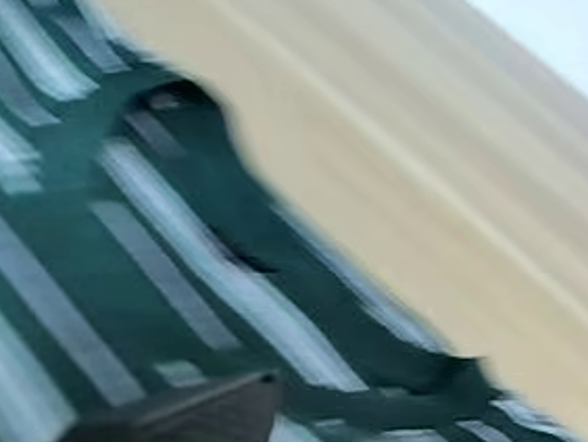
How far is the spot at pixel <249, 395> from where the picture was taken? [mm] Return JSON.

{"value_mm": 90}

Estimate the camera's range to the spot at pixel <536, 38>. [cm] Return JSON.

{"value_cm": 62.5}

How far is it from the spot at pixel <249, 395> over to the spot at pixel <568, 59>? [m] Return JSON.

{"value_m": 0.616}

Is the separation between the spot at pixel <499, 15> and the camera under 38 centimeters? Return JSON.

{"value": false}

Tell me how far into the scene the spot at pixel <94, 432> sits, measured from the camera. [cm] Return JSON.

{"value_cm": 6.9}

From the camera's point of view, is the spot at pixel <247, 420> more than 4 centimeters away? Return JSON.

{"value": true}

